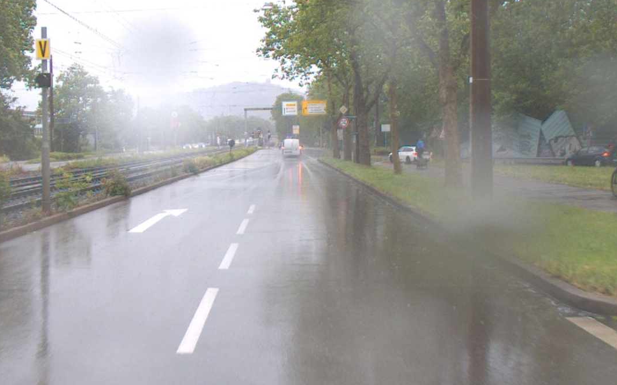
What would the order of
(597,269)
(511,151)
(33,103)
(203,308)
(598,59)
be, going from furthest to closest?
(511,151) → (33,103) → (598,59) → (597,269) → (203,308)

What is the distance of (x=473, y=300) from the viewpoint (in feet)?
29.7

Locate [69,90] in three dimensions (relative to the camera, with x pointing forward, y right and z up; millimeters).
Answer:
(18445, -4768, 1935)

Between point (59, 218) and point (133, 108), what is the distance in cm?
270

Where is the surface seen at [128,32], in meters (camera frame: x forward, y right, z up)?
(18.50, -3.61, 3.06)

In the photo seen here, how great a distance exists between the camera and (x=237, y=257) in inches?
487

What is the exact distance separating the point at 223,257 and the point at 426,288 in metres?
3.73

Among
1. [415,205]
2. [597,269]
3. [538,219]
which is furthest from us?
[415,205]

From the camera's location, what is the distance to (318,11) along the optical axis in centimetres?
4588

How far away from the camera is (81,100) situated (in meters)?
18.6

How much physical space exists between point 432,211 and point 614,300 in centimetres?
1001

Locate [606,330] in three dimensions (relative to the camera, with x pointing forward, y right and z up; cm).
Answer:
(897, 280, -124)

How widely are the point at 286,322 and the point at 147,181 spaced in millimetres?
23418

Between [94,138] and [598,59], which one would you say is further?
[94,138]

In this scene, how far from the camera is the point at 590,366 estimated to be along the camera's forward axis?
29.3 feet

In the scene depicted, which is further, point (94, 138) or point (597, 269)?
point (94, 138)

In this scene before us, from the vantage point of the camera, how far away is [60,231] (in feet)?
60.7

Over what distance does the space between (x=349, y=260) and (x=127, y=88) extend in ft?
139

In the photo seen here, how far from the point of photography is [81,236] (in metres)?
18.4

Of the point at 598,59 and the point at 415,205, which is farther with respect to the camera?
the point at 415,205

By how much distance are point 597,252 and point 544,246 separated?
46.7 inches

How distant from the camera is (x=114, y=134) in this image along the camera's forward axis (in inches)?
738

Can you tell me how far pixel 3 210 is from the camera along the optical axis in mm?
13421
